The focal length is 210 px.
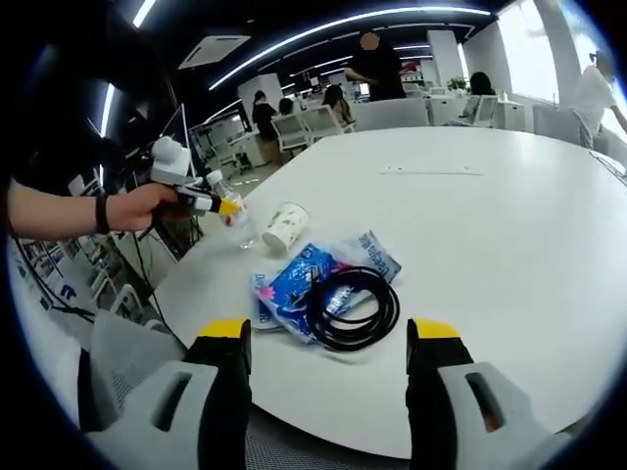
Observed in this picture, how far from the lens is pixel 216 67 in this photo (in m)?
3.15

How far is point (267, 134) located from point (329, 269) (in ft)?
11.55

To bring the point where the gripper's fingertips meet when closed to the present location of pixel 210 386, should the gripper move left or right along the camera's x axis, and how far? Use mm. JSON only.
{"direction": "left", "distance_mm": 49}

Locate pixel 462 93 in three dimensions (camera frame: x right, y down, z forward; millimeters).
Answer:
(2161, -2100, 2128)

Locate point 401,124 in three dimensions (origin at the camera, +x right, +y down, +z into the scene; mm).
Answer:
(453, -606, 1034)

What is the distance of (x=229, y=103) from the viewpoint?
426.4 cm

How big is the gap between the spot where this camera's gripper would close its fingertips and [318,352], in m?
0.13

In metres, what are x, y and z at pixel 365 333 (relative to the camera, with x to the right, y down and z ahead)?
(0.048, 0.118, 0.209)

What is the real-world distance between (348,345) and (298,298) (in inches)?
3.45

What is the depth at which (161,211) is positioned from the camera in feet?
0.92

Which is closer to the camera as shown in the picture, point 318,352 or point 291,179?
point 318,352

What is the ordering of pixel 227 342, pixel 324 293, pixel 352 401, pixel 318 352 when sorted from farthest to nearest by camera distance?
pixel 324 293, pixel 318 352, pixel 352 401, pixel 227 342

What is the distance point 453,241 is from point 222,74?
565.3cm

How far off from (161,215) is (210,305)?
0.19 metres

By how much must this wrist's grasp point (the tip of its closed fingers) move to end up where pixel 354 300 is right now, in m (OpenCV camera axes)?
(0.028, 0.036, 0.124)

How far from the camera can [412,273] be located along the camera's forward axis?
266mm

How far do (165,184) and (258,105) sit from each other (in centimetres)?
360.5

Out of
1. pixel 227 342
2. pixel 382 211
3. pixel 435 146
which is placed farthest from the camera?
pixel 435 146

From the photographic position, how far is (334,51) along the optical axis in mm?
3743

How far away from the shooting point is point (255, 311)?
0.27 metres

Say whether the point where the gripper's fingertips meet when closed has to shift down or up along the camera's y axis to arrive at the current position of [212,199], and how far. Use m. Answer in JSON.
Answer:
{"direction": "up", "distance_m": 0.107}

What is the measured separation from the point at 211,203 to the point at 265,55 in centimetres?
534.5

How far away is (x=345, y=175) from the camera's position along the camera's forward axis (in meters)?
0.60

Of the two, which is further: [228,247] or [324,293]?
[228,247]

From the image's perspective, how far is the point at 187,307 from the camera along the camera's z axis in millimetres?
324

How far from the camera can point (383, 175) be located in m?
0.53

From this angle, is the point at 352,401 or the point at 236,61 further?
the point at 236,61
